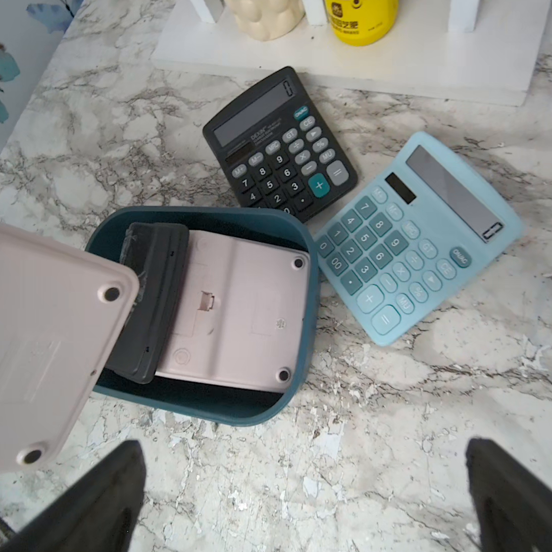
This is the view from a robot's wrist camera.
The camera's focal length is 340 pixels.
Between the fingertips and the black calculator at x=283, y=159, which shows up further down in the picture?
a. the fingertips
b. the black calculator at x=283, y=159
a

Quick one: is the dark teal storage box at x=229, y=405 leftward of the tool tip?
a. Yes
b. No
a

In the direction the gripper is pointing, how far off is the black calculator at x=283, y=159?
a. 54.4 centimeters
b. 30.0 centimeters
b

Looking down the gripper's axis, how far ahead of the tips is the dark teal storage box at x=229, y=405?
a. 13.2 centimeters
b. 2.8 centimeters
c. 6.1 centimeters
a

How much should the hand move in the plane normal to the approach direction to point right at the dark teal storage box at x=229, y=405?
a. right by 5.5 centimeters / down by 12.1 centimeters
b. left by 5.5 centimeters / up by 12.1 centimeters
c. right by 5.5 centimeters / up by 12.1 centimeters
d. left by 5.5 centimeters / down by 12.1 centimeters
d

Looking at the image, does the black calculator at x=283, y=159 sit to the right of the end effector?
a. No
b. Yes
a

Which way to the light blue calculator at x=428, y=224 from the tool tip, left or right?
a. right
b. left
a

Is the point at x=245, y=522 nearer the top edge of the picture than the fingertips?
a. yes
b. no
b

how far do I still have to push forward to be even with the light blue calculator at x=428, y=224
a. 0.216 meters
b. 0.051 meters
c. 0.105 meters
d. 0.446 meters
a

